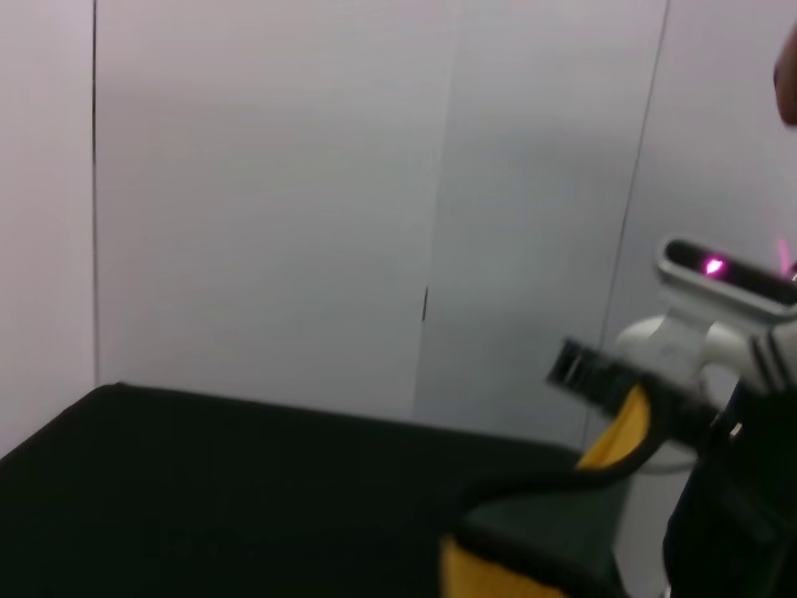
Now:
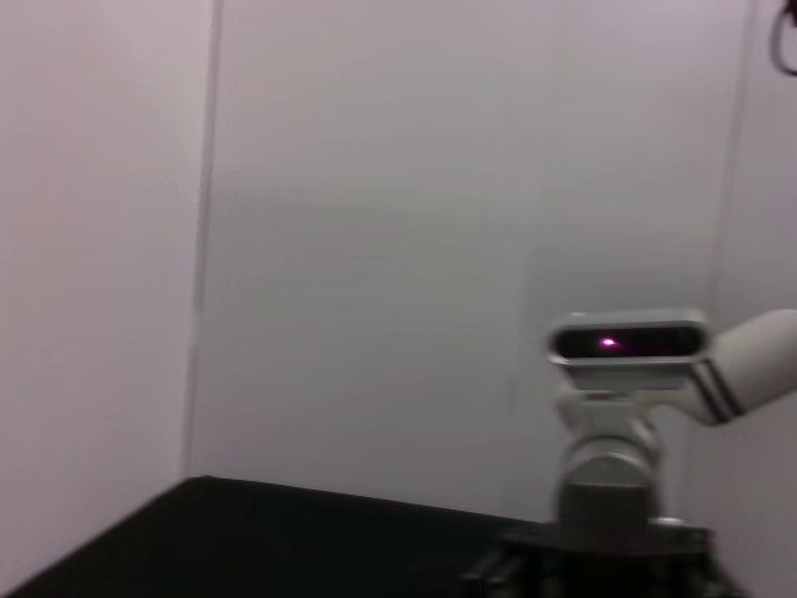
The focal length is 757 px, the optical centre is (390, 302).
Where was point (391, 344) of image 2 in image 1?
[304, 256]
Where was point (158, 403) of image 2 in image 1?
[62, 317]
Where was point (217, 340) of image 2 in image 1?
[123, 248]
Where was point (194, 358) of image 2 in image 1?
[100, 266]
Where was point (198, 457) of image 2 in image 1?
[110, 364]
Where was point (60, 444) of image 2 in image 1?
out of view
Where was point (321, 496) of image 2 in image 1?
[235, 404]
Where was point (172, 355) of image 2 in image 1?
[74, 267]
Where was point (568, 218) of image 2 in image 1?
[485, 131]
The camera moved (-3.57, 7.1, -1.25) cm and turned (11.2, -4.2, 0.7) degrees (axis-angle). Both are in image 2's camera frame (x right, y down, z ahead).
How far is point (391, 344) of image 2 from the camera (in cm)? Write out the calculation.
In image 1: (304, 256)
Lens distortion: small
Corrected for the turn = (304, 256) rotated by (-11.2, 4.2, -0.7) degrees = (360, 405)
Disparity in y = 405 - 344 = 61 px
Pixels from centre = 405 - 302 = 103 px
Depth = (focal length · move down - pixels from centre · move ahead) / disparity = (757 · 7.1 - 103 · (-1.25)) / 61 = (5374.7 - (-128.75)) / 61 = 5503.45 / 61 = 90.2 cm
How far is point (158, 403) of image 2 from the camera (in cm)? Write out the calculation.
In image 1: (62, 317)
Lens distortion: small
Corrected for the turn = (62, 317) rotated by (-11.2, 4.2, -0.7) degrees = (120, 469)
Disparity in y = 469 - 403 = 66 px
Pixels from centre = 469 - 302 = 167 px
Depth = (focal length · move down - pixels from centre · move ahead) / disparity = (757 · 7.1 - 167 · (-1.25)) / 66 = (5374.7 - (-208.75)) / 66 = 5583.45 / 66 = 84.6 cm
